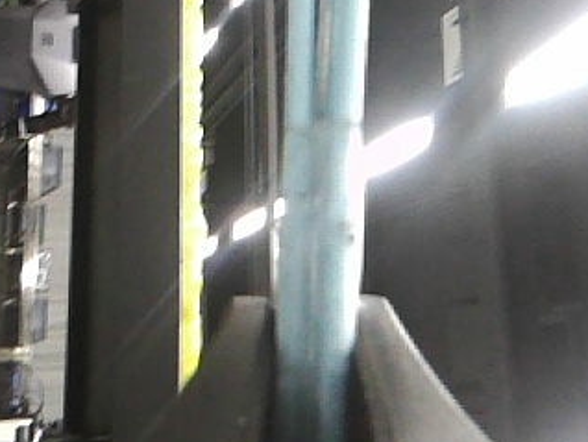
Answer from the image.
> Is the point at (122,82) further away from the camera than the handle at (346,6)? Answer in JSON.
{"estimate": true}
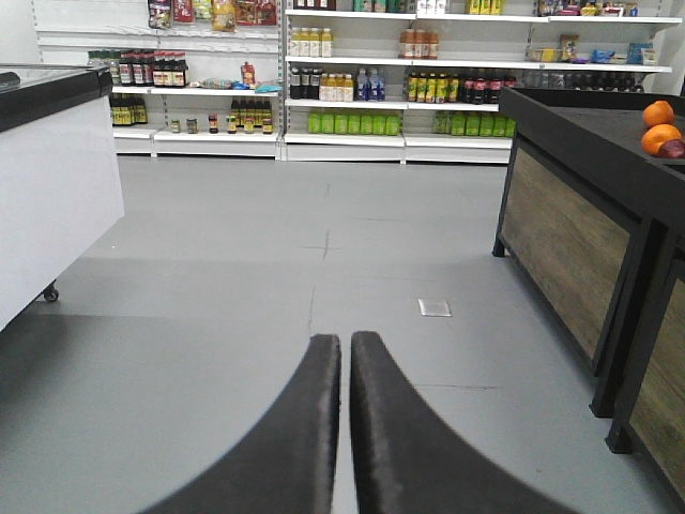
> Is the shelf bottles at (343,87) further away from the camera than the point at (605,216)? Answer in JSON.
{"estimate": true}
